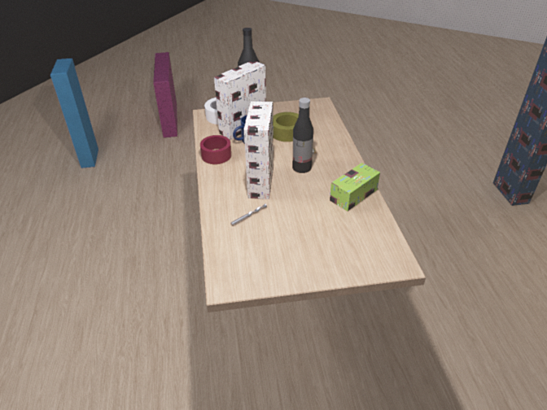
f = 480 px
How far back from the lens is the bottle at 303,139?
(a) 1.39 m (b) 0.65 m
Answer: a
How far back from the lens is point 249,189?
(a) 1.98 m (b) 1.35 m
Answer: b
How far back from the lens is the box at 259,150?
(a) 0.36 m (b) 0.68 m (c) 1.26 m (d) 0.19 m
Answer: c
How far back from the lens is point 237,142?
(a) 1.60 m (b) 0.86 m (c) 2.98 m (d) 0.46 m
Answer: a
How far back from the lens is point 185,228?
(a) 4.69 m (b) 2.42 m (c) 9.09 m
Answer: b
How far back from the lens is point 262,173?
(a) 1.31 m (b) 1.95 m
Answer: a
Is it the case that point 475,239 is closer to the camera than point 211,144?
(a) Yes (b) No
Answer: b
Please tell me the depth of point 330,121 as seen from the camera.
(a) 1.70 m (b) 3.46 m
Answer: a
